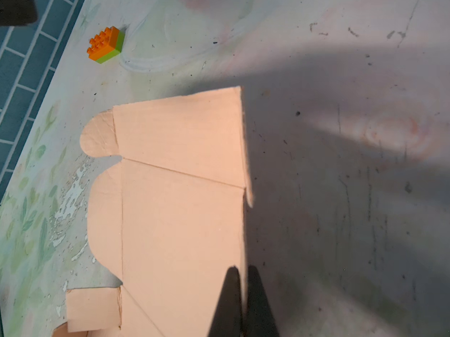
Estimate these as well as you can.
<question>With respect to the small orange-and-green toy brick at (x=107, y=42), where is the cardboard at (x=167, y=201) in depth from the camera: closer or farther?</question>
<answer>closer</answer>
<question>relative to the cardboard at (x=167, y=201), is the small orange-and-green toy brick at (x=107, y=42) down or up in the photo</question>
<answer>up</answer>
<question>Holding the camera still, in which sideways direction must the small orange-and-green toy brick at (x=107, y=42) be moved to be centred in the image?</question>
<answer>right</answer>
